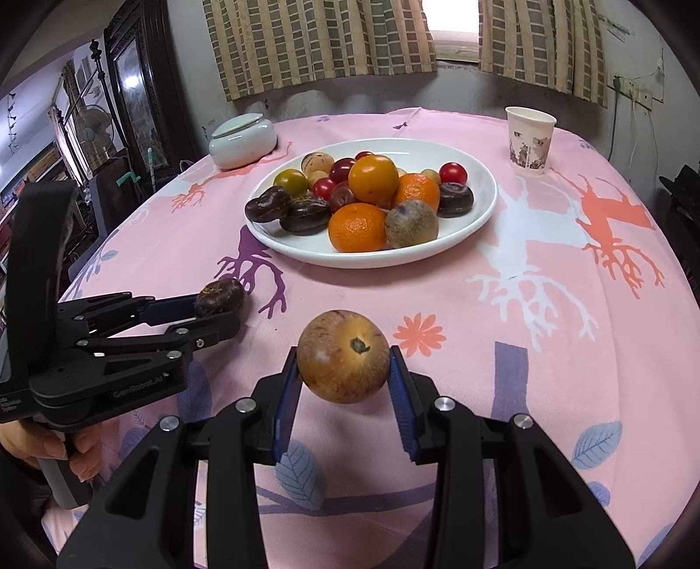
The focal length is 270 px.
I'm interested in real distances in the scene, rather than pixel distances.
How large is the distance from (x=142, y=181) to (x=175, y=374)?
1.860 metres

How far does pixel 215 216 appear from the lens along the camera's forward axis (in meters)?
0.321

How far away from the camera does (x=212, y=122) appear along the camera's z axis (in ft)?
3.794

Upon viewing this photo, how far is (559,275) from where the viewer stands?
165mm

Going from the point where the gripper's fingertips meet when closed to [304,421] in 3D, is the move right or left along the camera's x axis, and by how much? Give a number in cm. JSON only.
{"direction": "left", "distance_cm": 2.5}

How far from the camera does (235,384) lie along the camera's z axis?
16.1 cm

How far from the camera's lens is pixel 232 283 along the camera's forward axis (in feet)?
0.606

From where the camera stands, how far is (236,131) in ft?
1.330

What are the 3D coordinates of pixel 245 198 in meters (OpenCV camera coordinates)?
(-0.138, -0.119, 0.336)

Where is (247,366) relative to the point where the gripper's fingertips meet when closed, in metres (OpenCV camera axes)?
(-0.068, 0.018, 0.040)

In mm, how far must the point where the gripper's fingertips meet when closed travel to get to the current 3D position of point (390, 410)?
40

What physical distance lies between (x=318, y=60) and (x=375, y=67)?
0.211 metres

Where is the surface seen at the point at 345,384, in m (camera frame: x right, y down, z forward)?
(0.000, 0.038, 0.099)

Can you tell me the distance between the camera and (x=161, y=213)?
1.231 feet

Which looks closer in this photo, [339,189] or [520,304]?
[520,304]

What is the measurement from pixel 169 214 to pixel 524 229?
1.607 ft

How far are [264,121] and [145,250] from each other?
1.062 ft

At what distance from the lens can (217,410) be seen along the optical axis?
0.149 metres

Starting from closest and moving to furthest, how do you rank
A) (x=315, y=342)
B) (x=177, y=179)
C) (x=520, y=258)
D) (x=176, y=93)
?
(x=315, y=342), (x=520, y=258), (x=177, y=179), (x=176, y=93)

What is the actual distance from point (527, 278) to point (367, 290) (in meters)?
0.126

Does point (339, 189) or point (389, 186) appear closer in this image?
point (389, 186)

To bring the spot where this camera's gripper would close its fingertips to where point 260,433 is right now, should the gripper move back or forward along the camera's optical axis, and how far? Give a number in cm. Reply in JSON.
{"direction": "back", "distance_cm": 6.1}

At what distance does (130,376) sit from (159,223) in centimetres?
37.2

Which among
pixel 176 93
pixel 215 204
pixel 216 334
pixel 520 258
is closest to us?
pixel 216 334

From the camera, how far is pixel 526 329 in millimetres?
147

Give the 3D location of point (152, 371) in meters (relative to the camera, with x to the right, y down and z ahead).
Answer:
(-0.083, 0.037, 0.089)

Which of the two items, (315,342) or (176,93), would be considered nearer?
(315,342)
